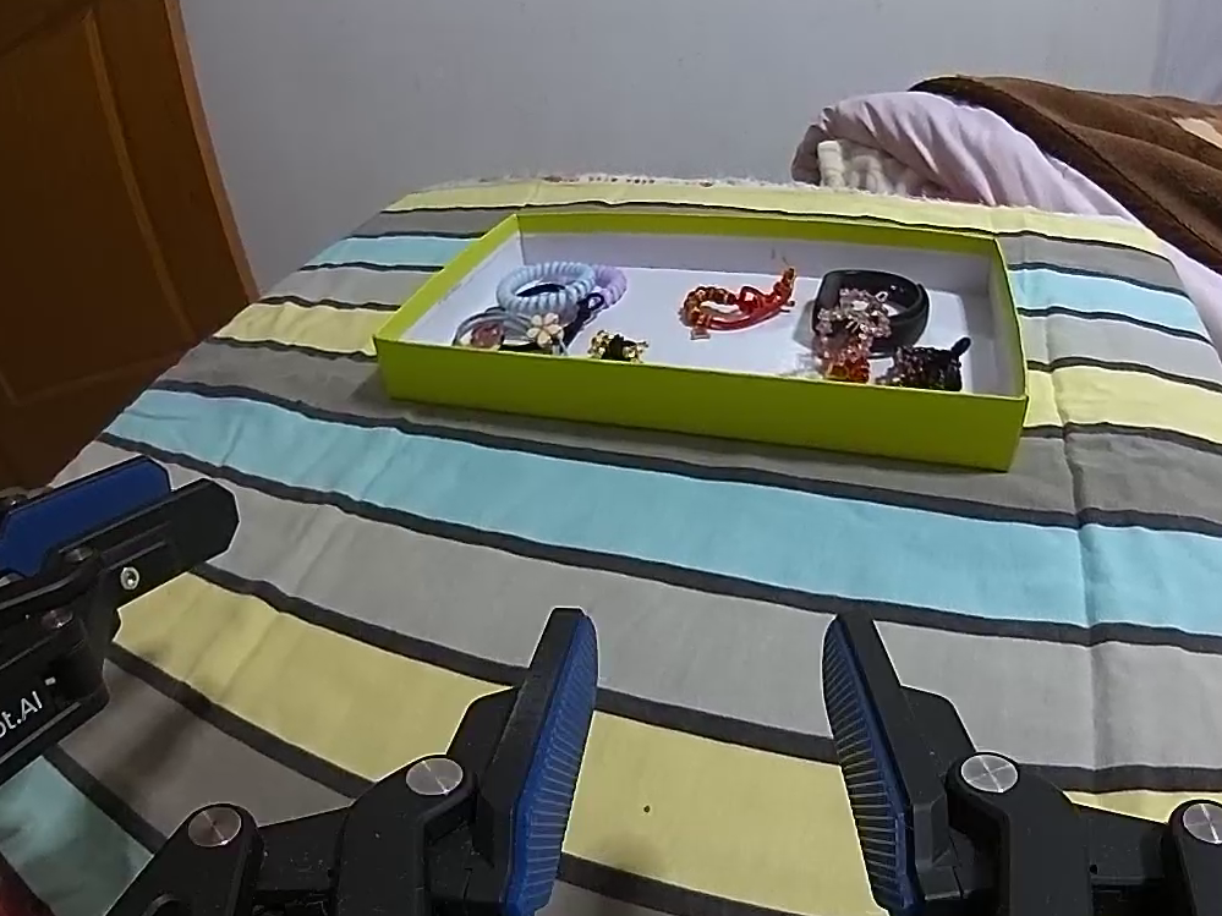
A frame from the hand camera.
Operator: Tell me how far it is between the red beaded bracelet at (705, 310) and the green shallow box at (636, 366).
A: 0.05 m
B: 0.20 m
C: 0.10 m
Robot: C: 0.10 m
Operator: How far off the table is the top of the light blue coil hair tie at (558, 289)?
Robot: 0.02 m
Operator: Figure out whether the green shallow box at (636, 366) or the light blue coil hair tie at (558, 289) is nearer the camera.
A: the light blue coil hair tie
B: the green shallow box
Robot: B: the green shallow box
